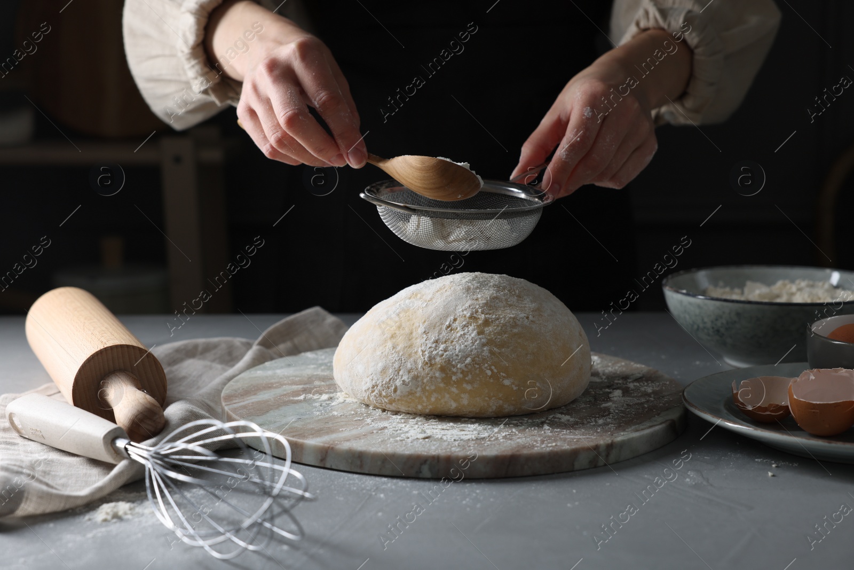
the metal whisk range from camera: 79.6cm
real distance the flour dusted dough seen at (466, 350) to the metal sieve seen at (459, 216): 13.0cm
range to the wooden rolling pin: 85.5cm
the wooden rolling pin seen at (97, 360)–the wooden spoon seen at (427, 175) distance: 27.6cm
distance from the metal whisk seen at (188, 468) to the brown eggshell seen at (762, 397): 39.6cm
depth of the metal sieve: 92.8cm
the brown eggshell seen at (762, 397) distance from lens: 81.5cm
